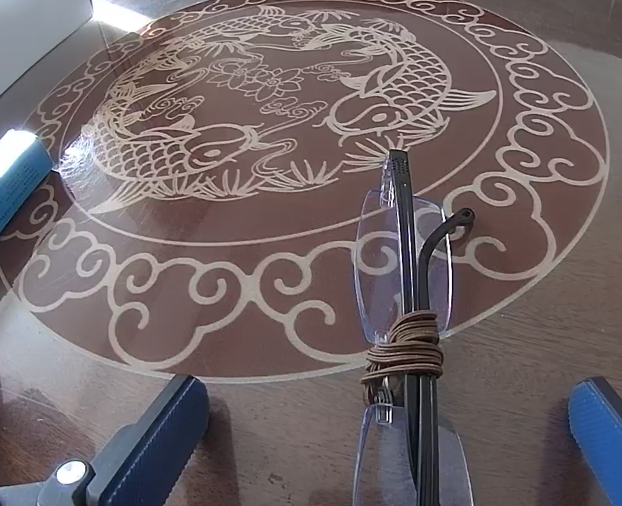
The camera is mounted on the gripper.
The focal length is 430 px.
Pixel (619, 340) is at a depth of 11cm.
Pixel (205, 352) appears at a camera distance of 13cm.
When pixel (190, 501) and pixel (517, 68) are compared by distance to the camera, the closer is pixel (190, 501).
The distance from the camera to pixel (151, 347) is 13cm.
Pixel (543, 480) lies at roughly 9cm from the camera.
Pixel (205, 352) and pixel (190, 501) are 5cm apart.
In the real scene, pixel (517, 68) and pixel (543, 480) are separated by 21cm, point to point.
Measured from the camera, pixel (353, 72) is 21cm away.
